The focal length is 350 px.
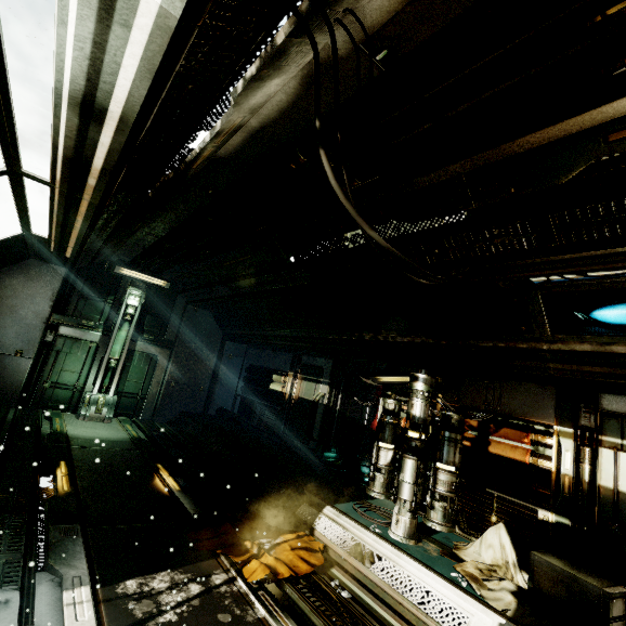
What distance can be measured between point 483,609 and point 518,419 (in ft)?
9.72

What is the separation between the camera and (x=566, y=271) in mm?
3705

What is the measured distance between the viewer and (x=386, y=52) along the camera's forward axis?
2.65 meters

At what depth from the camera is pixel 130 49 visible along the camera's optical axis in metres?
2.01

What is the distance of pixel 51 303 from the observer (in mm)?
9938

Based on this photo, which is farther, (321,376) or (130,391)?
(130,391)

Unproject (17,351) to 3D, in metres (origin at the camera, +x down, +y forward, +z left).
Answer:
(1.05, 9.48, 8.12)

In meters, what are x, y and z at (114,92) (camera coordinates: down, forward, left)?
(-1.58, 2.41, 1.43)

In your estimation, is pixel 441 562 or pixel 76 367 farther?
pixel 76 367

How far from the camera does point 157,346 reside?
1170 cm

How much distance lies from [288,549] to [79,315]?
365 inches

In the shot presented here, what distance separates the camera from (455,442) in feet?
16.2

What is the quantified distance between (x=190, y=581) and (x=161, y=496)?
2343 mm

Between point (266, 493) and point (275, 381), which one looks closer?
point (266, 493)

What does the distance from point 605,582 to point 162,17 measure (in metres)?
6.42

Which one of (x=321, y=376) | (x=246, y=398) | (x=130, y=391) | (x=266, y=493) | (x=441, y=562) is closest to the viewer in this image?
(x=441, y=562)

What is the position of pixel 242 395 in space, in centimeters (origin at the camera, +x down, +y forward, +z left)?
(304, 1289, 264)

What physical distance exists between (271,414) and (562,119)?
1049cm

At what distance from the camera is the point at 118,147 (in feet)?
10.2

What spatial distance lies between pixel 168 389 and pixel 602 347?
11.6m

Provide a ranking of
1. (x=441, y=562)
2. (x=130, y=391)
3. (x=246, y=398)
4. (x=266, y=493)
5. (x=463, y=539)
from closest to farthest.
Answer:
(x=441, y=562), (x=463, y=539), (x=266, y=493), (x=130, y=391), (x=246, y=398)

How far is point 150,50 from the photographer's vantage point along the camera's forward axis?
1.99 meters

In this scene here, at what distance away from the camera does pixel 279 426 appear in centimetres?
1060
